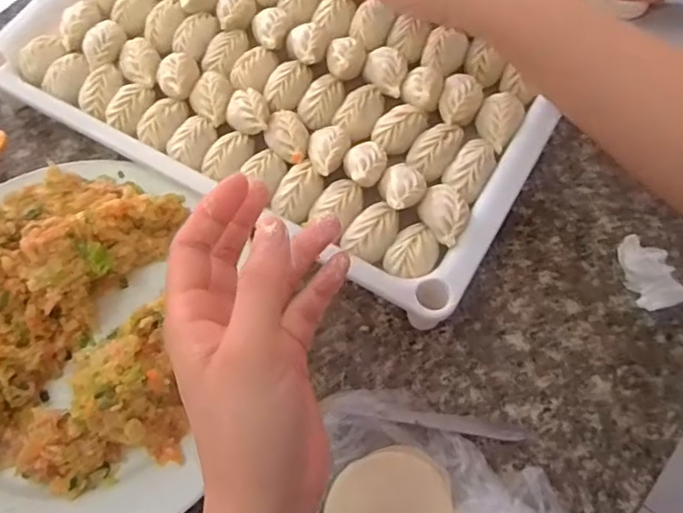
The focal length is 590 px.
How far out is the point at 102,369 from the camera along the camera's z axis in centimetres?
31.1

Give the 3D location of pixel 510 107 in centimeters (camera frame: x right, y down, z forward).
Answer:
(10.9, -9.6, 39.7)

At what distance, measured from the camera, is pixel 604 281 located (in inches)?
15.60

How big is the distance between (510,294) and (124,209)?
25.3cm

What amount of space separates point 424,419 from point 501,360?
0.066 m

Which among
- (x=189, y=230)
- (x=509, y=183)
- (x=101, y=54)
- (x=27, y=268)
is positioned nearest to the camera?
(x=189, y=230)

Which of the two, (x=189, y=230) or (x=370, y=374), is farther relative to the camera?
(x=370, y=374)

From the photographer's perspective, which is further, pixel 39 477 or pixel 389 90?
pixel 389 90

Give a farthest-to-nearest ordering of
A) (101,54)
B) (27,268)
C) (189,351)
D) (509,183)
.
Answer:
1. (101,54)
2. (509,183)
3. (27,268)
4. (189,351)

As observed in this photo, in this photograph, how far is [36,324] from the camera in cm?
34.2

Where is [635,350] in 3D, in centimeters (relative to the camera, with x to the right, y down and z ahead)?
(18.2, 5.9, 38.0)

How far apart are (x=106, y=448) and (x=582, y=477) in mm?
273

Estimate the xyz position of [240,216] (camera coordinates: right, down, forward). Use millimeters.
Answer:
(-48, -19, 279)

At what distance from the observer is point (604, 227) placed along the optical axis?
41.5 cm

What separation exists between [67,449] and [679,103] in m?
0.366

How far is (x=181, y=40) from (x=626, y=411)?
387 mm

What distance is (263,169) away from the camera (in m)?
0.384

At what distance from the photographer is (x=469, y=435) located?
0.349 metres

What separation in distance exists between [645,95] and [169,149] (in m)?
0.281

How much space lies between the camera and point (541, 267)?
402 mm

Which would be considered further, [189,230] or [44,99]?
[44,99]

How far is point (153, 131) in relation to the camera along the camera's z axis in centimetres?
39.4

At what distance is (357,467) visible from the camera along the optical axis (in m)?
0.332
